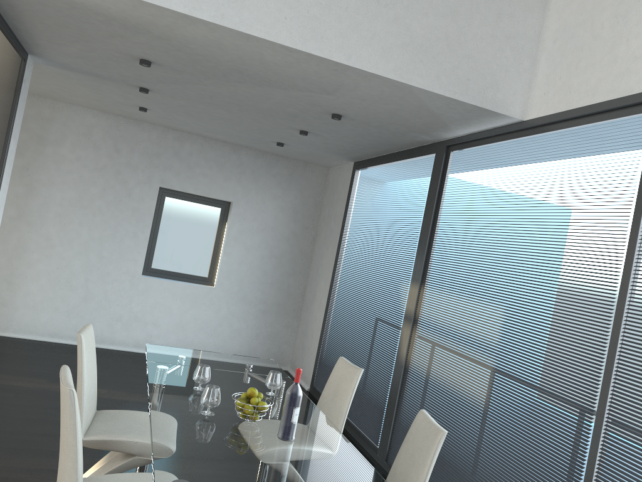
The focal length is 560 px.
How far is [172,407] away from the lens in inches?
106

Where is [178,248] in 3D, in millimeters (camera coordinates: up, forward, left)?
(-90, 6973, 1789)

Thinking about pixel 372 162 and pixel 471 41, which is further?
pixel 372 162

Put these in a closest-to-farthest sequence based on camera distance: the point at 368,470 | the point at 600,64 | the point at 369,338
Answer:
the point at 368,470, the point at 600,64, the point at 369,338

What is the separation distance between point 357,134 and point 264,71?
151cm

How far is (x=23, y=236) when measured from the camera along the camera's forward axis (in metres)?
6.23

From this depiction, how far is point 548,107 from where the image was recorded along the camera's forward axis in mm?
3417

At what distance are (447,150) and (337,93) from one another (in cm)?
118

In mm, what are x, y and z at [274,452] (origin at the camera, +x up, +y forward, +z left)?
(-899, 2362, 196)

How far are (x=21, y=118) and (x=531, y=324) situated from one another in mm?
4249

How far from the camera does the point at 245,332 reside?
7.07 meters

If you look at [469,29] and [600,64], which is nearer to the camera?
[600,64]

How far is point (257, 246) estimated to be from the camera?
7.07 m

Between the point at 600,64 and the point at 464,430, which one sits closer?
the point at 600,64

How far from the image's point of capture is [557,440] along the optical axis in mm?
2859

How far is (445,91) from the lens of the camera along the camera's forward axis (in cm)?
343

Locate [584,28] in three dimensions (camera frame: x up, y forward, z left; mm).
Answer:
(1242, 3253, -1539)

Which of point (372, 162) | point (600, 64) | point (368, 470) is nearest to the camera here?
point (368, 470)

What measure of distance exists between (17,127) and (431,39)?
3391 millimetres

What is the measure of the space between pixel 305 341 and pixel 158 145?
9.72ft

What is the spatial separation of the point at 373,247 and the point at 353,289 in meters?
0.56

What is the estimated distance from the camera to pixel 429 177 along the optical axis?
471 cm

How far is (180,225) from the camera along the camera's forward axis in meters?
6.97
